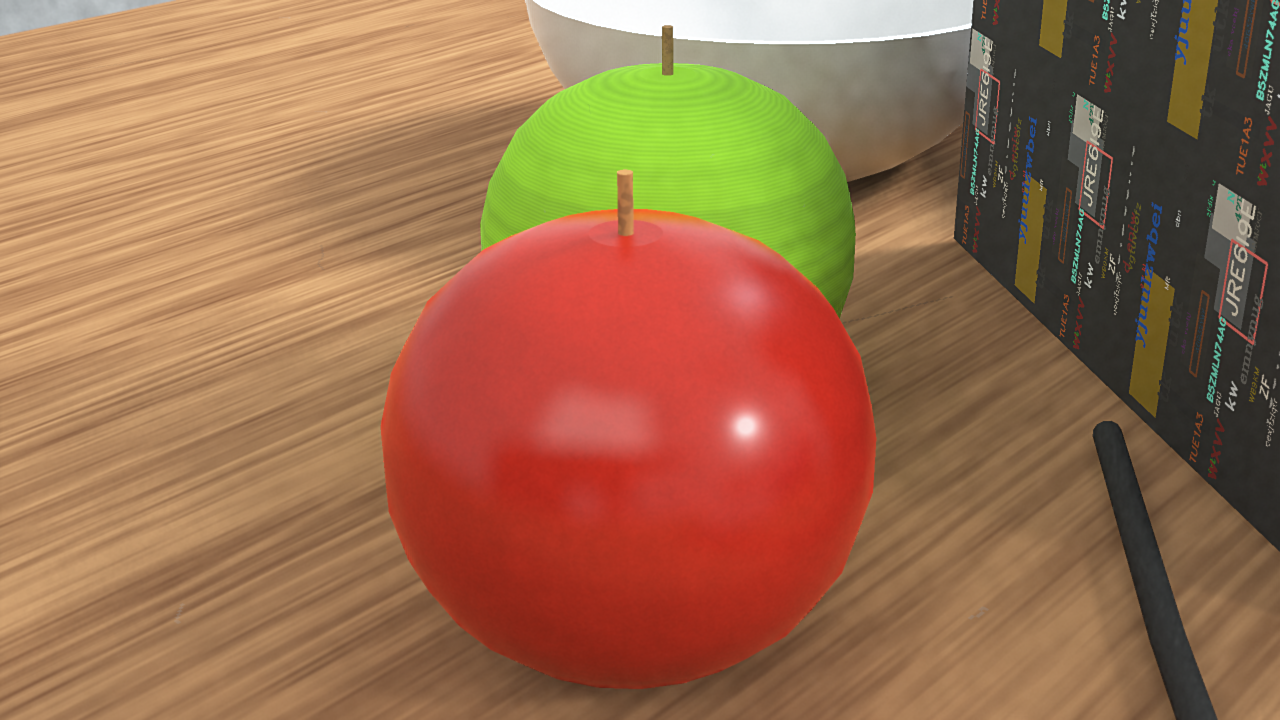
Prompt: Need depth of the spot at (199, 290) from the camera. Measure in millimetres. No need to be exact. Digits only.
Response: 428

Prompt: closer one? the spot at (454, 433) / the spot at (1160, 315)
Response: spot at (454, 433)

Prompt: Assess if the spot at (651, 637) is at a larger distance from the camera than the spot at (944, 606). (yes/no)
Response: no

